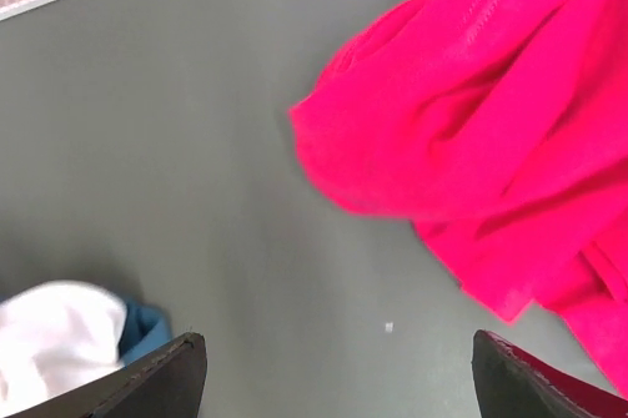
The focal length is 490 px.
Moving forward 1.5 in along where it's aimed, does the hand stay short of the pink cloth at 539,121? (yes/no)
yes

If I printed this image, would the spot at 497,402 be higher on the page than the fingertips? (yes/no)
no

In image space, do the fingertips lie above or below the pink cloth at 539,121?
below

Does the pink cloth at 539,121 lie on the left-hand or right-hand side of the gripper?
right

